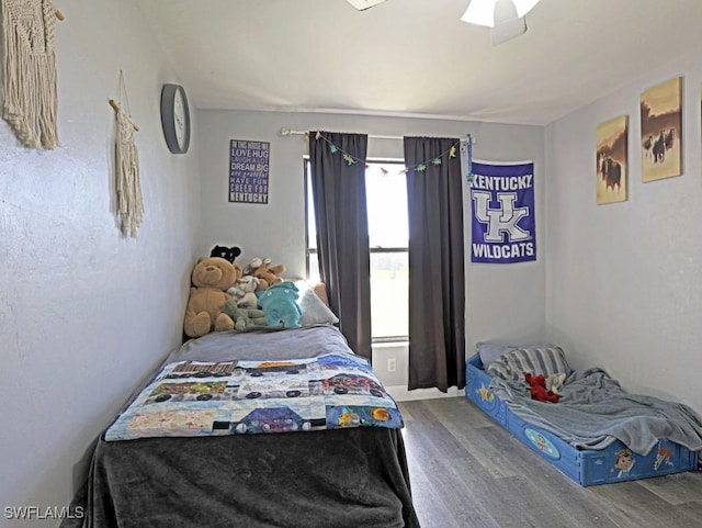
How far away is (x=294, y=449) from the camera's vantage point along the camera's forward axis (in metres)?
1.44

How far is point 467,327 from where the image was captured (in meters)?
3.84

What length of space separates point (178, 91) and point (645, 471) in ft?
10.7

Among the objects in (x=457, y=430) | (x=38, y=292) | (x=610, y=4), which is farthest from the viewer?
(x=457, y=430)

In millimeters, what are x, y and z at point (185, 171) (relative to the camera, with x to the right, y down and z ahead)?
(-1095, -611, 2965)

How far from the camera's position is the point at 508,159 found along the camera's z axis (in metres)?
3.91

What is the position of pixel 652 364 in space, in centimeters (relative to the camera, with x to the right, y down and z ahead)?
(195, 65, 289)

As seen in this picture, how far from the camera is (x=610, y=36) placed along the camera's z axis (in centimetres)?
235

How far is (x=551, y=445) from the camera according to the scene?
2.56 meters

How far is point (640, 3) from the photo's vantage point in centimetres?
204

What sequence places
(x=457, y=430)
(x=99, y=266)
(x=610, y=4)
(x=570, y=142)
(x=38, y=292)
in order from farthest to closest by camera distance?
(x=570, y=142) → (x=457, y=430) → (x=610, y=4) → (x=99, y=266) → (x=38, y=292)

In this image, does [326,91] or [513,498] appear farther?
[326,91]

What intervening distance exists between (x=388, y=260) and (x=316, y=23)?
6.70 feet

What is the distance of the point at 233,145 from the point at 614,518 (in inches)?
130

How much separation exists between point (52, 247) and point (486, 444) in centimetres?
265

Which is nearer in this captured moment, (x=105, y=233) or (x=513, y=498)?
(x=105, y=233)

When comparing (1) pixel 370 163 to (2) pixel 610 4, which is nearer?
(2) pixel 610 4

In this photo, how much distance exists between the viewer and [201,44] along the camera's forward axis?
7.88 ft

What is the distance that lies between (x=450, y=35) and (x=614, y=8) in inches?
29.5

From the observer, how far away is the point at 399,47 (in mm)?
2451

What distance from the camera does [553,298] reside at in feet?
12.9

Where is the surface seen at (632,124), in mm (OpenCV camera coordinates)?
(1911, -946, 3035)

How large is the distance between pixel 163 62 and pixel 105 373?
70.3 inches
